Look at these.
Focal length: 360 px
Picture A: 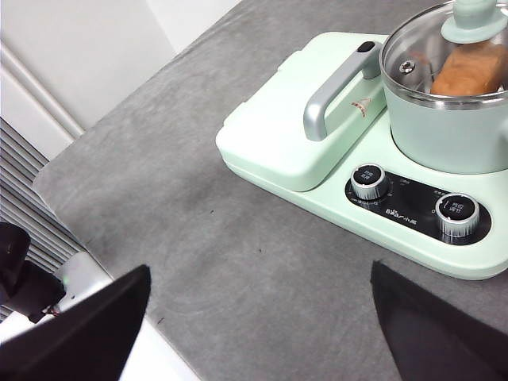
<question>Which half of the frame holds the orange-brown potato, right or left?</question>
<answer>right</answer>
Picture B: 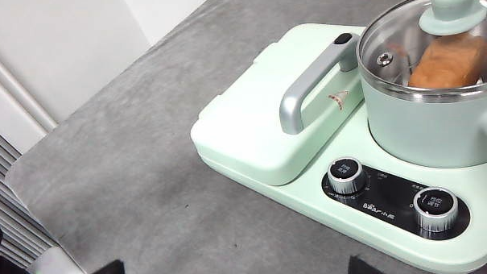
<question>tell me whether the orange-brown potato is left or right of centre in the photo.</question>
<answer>right</answer>
